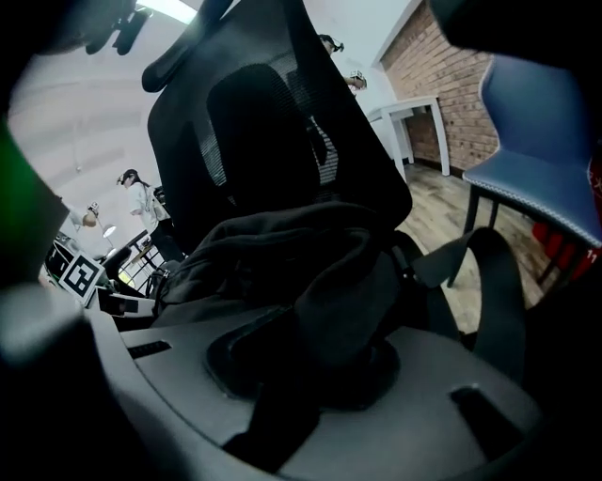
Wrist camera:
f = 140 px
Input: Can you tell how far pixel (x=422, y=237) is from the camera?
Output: about 0.63 meters
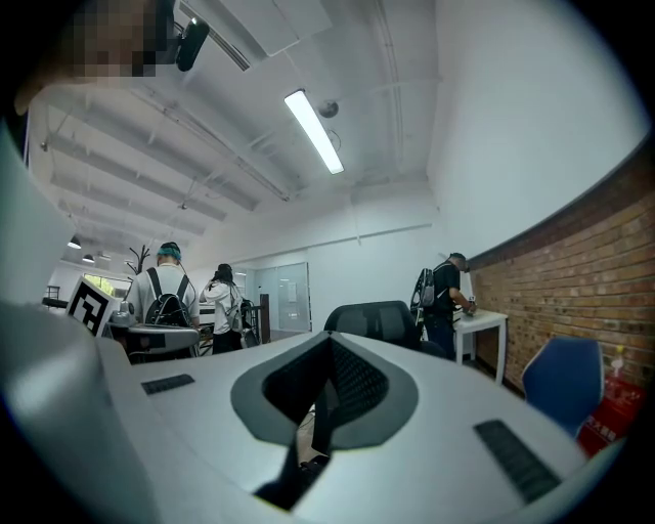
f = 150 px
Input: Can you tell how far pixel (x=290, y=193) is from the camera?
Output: about 3.16 meters
